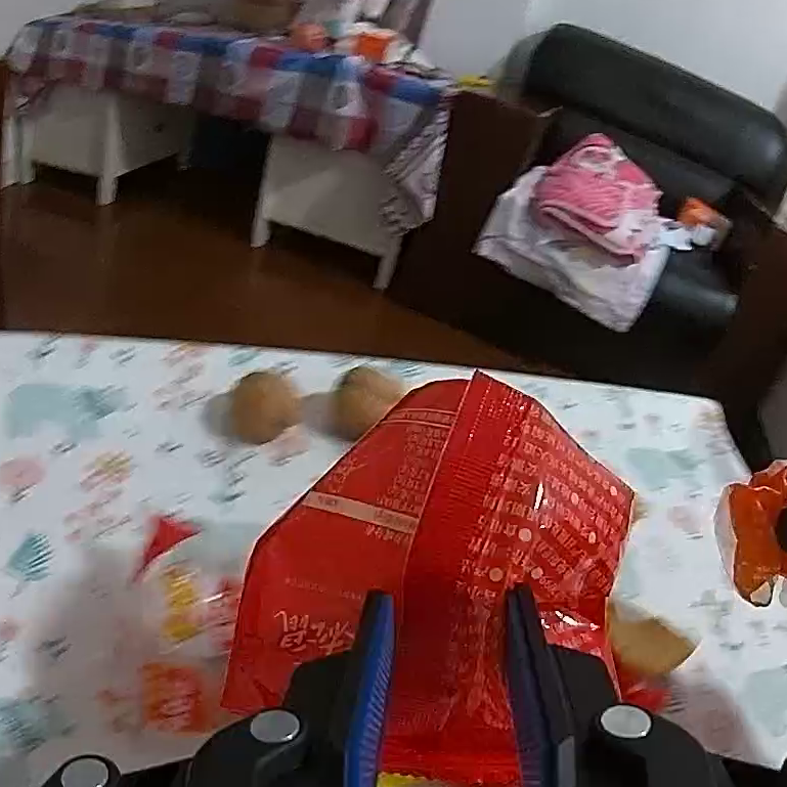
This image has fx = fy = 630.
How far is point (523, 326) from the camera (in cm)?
142.9
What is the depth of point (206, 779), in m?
0.065
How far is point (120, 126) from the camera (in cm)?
141.0
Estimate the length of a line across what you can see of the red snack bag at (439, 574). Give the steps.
Physical size: about 7.8 cm
Edges: (285, 514), (606, 639)
Size in the image = sqrt((606 - 285)^2 + (639 - 514)^2) = 344 px
